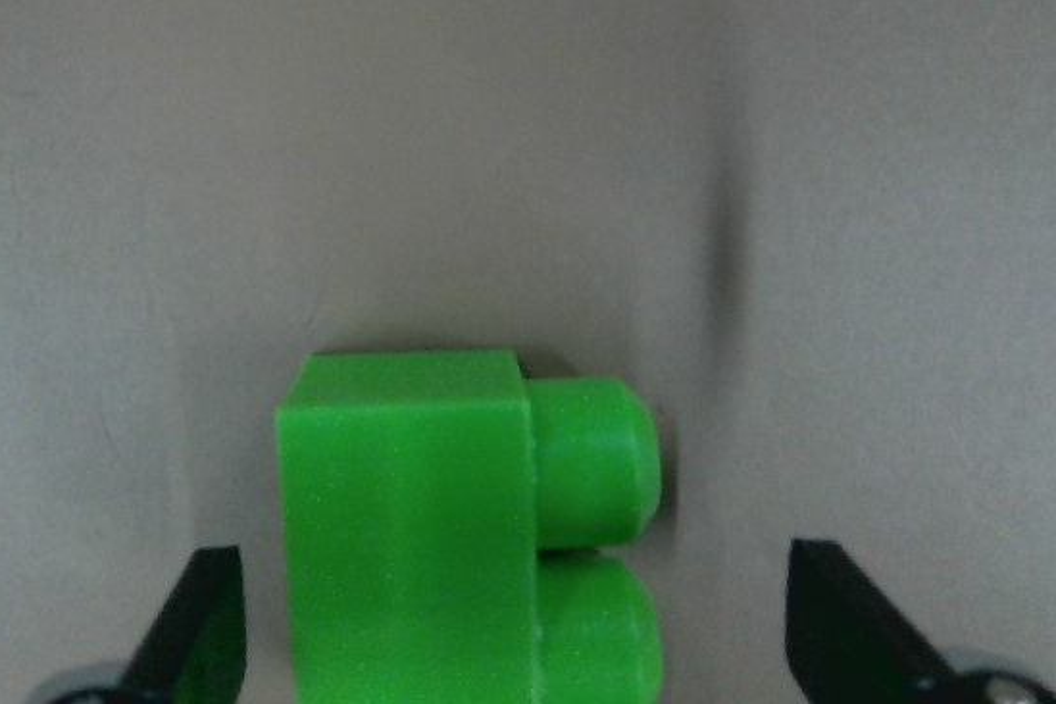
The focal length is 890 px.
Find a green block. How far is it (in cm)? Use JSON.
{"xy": [437, 468], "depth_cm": 12.9}
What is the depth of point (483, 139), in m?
0.16
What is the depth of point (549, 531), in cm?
13.8
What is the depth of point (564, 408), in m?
0.14
